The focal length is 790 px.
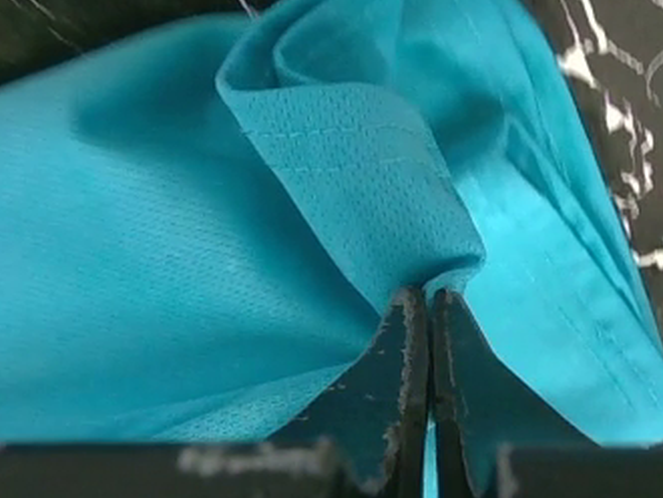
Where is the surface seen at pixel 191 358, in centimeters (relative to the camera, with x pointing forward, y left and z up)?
(20.7, 3.4, -2.7)

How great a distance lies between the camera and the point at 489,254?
0.20 metres

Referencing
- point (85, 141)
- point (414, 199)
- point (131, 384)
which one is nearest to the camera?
point (414, 199)

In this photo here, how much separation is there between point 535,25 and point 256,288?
0.10 meters

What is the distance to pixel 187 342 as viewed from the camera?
20.5 cm

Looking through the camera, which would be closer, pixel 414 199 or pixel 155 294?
pixel 414 199

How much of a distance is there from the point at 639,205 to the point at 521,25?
0.229 ft

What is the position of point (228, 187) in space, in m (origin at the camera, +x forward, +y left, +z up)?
(0.193, 0.024, 0.015)

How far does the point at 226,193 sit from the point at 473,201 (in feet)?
0.20

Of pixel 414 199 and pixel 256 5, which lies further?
pixel 256 5

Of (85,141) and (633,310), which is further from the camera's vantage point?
(633,310)

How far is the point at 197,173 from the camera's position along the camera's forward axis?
19.2 centimetres

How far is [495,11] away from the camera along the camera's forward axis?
0.19 meters

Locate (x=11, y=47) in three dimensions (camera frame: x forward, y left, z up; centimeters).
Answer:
(19.1, 7.4, 4.7)

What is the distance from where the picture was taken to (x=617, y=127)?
216 millimetres

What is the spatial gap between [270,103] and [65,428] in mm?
105

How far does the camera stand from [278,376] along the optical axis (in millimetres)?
207

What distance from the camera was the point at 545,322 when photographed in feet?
0.71

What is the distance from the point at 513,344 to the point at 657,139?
7.3 cm

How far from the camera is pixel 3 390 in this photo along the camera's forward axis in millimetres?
209

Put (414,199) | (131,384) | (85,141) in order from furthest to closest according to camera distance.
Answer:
(131,384) → (85,141) → (414,199)

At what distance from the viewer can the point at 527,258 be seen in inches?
8.16

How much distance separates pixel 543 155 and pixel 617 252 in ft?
0.13
